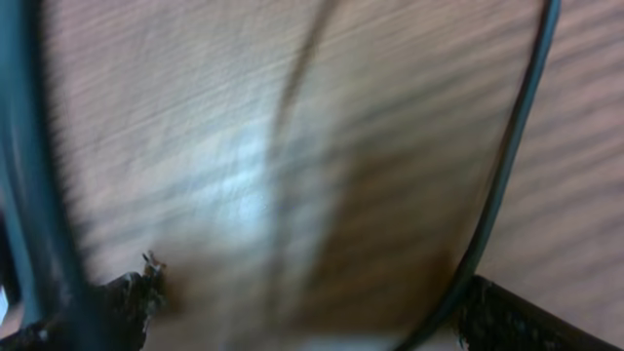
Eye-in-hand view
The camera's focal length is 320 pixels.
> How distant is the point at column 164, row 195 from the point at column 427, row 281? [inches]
3.4 inches
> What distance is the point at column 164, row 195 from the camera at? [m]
0.100 metres
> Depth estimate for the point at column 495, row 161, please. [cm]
9.7 centimetres
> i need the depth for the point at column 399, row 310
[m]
0.098 metres
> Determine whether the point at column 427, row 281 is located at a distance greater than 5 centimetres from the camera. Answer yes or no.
Yes
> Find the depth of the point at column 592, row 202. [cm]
9.6 centimetres
